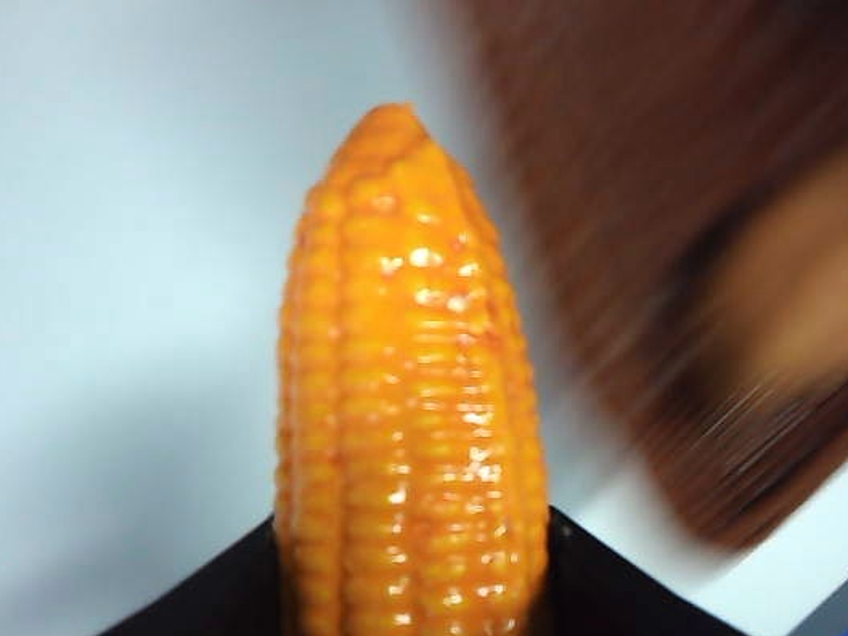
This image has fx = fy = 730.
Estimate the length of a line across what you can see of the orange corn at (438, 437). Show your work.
True size ≈ 4.1 cm
Edges: (277, 437), (538, 437)
Apparent size = 538 - 277 = 261 px
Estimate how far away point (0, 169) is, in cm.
32.9
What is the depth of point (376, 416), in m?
0.103
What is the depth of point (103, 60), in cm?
35.9
